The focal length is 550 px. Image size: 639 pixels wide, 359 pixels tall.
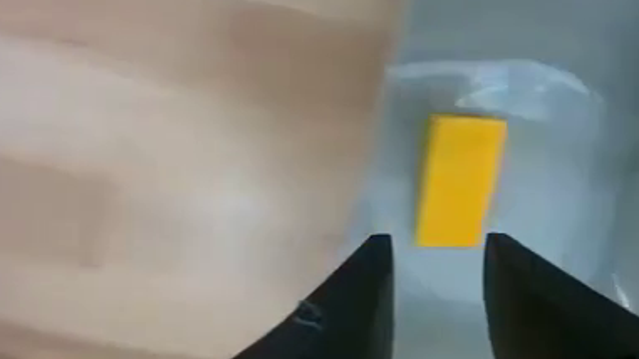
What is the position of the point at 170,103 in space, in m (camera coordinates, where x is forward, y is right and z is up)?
(0.245, -0.063, 0.033)

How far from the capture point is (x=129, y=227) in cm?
25.4

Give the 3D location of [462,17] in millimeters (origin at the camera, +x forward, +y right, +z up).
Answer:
(235, 64, 72)

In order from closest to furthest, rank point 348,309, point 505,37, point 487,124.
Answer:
point 348,309, point 487,124, point 505,37

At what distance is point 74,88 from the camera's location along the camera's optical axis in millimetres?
244

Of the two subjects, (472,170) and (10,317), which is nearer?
(472,170)

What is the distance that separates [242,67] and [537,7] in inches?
5.31

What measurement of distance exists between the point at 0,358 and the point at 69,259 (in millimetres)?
55

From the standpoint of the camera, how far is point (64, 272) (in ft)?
0.844

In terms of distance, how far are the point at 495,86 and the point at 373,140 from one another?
0.062 m

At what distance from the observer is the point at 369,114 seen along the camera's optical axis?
244mm

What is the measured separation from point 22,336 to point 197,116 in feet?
0.412

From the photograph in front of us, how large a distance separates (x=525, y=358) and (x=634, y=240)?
194 millimetres

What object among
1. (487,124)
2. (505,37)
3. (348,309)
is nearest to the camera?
(348,309)

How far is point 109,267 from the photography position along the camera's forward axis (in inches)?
10.11

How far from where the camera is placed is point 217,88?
24.3cm

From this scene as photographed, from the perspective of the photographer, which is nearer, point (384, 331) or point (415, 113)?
point (384, 331)

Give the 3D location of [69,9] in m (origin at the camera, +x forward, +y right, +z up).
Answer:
(0.239, -0.102, 0.070)

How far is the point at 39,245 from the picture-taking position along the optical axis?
0.256 m

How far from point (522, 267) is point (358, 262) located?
0.027 meters

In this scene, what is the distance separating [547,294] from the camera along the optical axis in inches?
2.92

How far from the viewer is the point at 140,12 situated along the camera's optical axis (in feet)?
0.783
